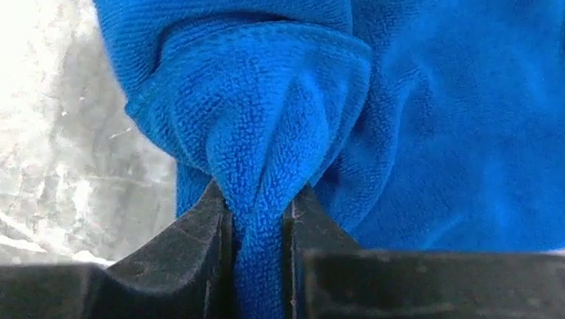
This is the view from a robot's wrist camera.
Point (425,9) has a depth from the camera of 18cm.
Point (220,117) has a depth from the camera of 12cm.
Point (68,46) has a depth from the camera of 18cm.
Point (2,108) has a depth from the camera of 17cm.
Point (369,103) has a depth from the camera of 17cm.
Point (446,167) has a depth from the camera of 19cm.
